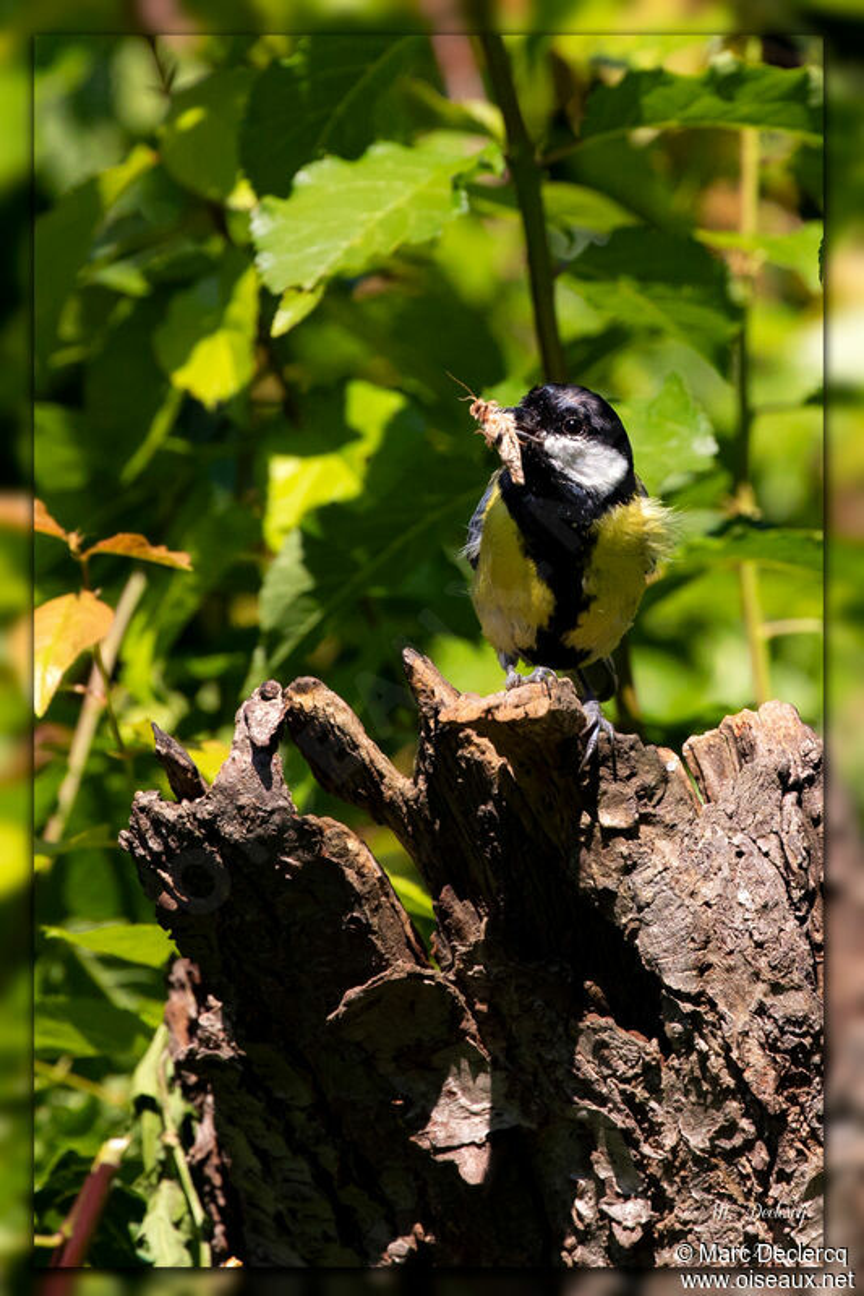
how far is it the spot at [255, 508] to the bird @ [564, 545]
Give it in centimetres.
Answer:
10.9
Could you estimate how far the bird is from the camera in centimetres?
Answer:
59.9
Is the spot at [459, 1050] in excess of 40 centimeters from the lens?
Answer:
Yes
